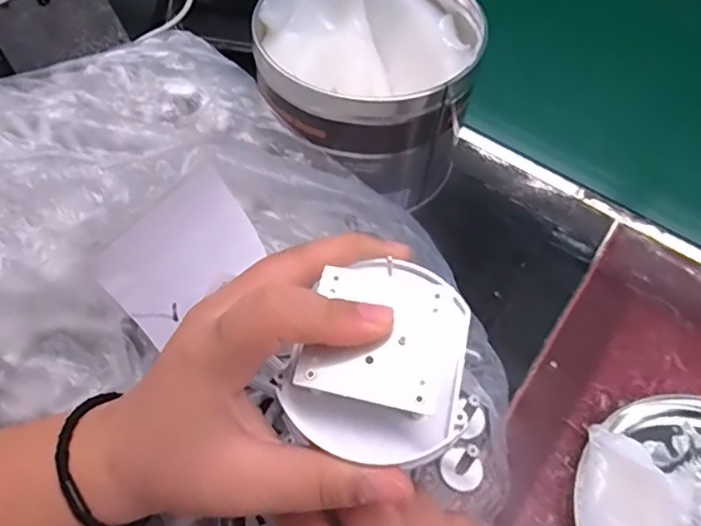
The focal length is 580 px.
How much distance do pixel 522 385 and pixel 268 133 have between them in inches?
7.61

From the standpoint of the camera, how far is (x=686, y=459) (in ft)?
0.993

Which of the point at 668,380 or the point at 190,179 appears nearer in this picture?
the point at 190,179

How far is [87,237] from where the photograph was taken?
0.254m

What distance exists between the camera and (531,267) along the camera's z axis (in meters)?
0.359

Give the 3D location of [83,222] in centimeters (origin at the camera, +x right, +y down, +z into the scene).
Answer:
(-12.4, -1.9, 26.1)

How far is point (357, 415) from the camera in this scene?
0.197 m

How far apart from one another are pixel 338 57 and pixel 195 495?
257 millimetres

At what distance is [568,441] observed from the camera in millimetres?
302

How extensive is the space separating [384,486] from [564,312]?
19.8cm

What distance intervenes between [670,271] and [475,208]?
4.68 inches

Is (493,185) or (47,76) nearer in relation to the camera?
(47,76)

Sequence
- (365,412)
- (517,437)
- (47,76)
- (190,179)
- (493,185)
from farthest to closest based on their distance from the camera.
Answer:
1. (493,185)
2. (47,76)
3. (517,437)
4. (190,179)
5. (365,412)

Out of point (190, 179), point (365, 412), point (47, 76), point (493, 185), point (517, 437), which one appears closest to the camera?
point (365, 412)

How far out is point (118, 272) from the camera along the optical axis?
26.3 cm

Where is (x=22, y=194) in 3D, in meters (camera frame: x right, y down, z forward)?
(-0.156, -0.033, 0.265)

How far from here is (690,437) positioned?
0.307 meters

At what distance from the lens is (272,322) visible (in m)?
0.174

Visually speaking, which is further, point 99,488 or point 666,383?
point 666,383

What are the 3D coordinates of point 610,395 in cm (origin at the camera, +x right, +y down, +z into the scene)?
(13.5, 6.8, 31.6)

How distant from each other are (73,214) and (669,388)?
0.314 meters

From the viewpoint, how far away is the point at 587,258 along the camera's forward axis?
0.362m

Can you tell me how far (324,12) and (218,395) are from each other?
0.865 feet
